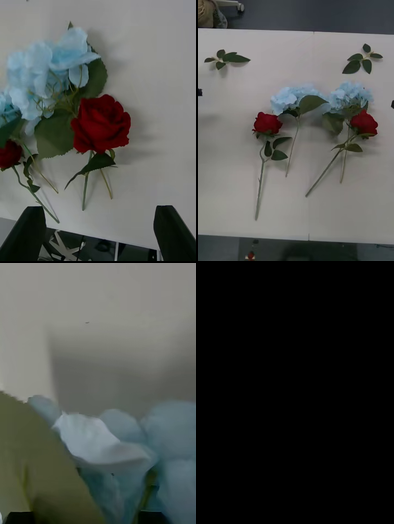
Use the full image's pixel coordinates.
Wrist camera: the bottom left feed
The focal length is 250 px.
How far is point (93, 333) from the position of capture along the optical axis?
0.361ft

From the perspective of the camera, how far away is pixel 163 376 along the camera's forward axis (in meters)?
0.103

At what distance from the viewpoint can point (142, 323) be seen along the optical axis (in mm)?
97

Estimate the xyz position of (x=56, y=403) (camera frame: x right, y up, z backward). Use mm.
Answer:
(-24, -6, -146)

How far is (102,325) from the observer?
4.17 inches

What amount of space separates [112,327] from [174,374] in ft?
0.102

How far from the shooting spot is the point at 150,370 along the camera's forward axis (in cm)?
10.5

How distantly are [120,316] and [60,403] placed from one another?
65 mm

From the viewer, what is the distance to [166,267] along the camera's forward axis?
83mm

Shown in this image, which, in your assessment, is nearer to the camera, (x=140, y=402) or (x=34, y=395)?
(x=140, y=402)

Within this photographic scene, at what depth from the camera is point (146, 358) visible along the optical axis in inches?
4.06

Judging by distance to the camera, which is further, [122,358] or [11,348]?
[11,348]

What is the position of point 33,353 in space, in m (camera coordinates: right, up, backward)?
(-0.035, 0.022, -0.136)

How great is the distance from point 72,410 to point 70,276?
70 millimetres

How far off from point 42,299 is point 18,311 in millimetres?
18

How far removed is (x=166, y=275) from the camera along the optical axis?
84 millimetres

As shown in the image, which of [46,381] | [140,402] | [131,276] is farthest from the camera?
[46,381]
